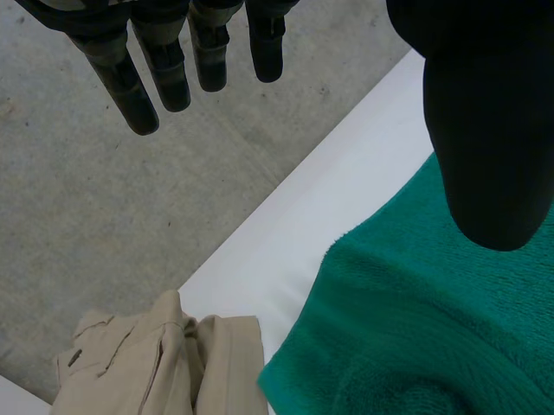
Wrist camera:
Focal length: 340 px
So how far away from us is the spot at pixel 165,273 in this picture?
That's 640 millimeters.

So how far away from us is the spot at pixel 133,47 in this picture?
That's 585 millimeters.

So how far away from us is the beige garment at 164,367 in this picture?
That's 241 millimeters.

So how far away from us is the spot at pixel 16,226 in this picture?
That's 549 millimeters.

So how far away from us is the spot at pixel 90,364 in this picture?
That's 304 millimeters.

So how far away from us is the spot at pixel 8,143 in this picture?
That's 535 millimeters.

